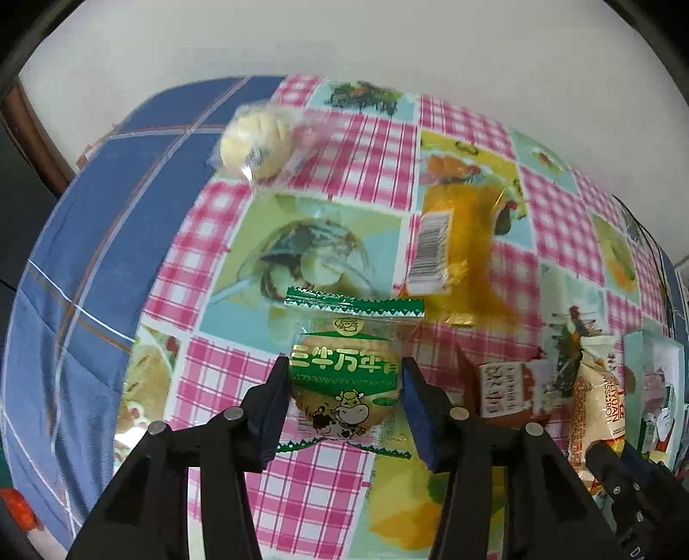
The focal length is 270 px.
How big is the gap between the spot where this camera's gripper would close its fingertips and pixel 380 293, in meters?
0.055

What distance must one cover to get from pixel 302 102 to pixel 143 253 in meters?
0.223

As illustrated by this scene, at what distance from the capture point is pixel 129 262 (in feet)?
0.527

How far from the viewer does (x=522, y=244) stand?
0.185m

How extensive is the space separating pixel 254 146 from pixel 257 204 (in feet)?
0.152

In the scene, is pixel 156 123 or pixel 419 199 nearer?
pixel 419 199

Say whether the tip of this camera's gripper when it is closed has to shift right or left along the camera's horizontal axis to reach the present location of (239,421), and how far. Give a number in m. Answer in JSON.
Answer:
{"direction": "left", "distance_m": 0.032}

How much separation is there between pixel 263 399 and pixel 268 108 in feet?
0.630

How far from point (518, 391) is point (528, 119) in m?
0.346

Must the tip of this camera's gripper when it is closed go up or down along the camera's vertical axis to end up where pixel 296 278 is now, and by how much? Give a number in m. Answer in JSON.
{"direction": "up", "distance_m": 0.045}

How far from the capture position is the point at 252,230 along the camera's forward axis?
0.175 metres

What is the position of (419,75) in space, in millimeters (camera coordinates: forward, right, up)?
(233, 95, 274)

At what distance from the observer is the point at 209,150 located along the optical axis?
0.206 meters

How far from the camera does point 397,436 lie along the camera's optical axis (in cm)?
13.4

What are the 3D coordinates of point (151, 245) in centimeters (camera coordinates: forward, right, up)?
(16.7, -15.1, 4.0)

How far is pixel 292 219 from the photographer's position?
0.586 feet

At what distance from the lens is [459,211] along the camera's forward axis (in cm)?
13.2

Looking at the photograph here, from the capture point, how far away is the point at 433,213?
139 mm

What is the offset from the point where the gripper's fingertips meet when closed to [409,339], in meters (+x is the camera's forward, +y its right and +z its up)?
(0.024, 0.040, 0.008)

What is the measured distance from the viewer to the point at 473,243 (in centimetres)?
12.9

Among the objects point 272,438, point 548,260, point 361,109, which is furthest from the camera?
point 361,109

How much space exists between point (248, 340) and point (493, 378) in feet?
0.468

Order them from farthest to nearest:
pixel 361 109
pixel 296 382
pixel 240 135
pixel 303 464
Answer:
1. pixel 361 109
2. pixel 240 135
3. pixel 303 464
4. pixel 296 382

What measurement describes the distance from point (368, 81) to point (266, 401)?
0.359 m

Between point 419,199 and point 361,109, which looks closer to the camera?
point 419,199

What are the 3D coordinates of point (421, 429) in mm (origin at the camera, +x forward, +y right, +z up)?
(79, 27, -45)
